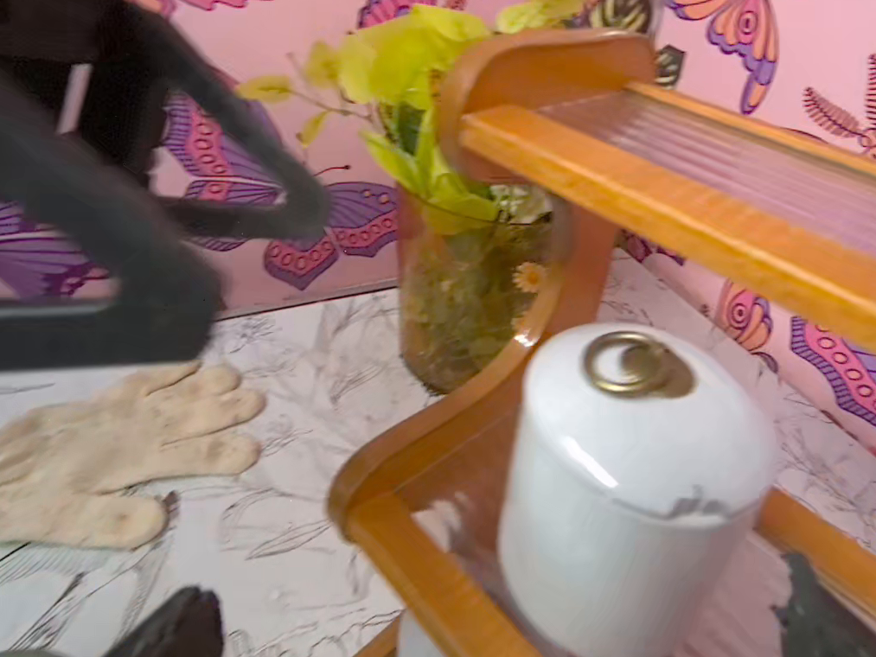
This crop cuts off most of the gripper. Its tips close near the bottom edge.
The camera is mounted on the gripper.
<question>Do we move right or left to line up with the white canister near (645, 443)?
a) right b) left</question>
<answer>a) right</answer>
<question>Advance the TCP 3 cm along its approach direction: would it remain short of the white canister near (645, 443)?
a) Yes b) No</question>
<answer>a) Yes</answer>
